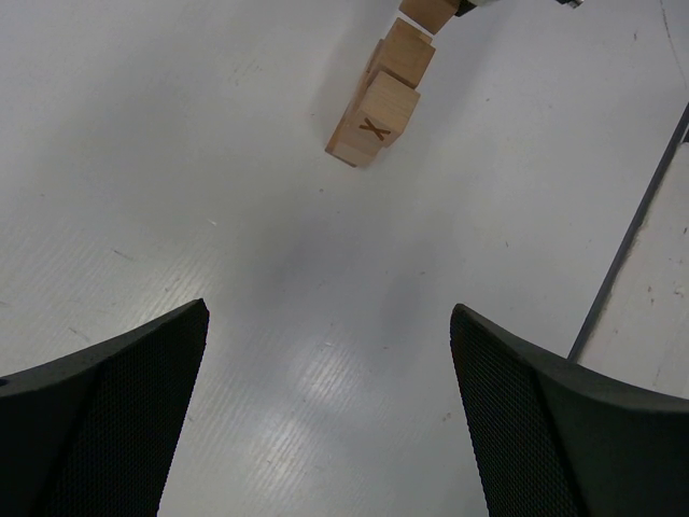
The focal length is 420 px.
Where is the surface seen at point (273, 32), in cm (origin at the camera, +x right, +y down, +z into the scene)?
(-5.8, -19.1, 35.0)

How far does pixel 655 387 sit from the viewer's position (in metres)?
0.41

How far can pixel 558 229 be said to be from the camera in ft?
1.32

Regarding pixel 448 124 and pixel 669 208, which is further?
pixel 669 208

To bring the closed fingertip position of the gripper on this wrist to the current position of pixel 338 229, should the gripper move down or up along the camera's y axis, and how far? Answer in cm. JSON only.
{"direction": "up", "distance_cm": 4.4}

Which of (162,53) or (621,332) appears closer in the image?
(162,53)

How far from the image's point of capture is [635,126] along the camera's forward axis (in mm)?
432

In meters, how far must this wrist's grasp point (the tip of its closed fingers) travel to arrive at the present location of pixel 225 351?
0.20

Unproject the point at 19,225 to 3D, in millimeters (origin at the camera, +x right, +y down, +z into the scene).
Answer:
(-232, -26, 299)

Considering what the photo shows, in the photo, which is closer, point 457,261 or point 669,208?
point 457,261

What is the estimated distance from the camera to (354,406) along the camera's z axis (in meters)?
0.35

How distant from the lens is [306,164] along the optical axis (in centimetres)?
35.0

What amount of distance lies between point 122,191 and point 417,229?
0.785ft

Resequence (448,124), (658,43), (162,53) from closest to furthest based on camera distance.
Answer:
1. (162,53)
2. (448,124)
3. (658,43)

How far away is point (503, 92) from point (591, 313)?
230 millimetres

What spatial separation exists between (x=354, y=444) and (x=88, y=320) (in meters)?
0.23

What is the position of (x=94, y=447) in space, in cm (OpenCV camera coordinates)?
(-5.0, 3.8, 8.4)

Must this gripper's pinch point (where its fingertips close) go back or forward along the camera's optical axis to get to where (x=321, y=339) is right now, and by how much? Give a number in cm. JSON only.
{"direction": "forward", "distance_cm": 19.5}

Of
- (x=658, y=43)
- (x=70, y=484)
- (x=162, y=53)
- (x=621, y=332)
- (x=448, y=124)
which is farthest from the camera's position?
(x=658, y=43)

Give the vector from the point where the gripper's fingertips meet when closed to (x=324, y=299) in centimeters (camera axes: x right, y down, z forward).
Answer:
(-0.9, 1.4, 19.8)

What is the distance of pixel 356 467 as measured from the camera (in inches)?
13.59

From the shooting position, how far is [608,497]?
6.3 cm

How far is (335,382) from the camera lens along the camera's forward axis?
345 millimetres

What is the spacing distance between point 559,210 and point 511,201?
5.3 centimetres

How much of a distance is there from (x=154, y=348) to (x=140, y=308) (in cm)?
22.9

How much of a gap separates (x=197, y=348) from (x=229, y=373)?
0.647ft

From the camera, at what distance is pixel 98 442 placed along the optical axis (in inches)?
3.38
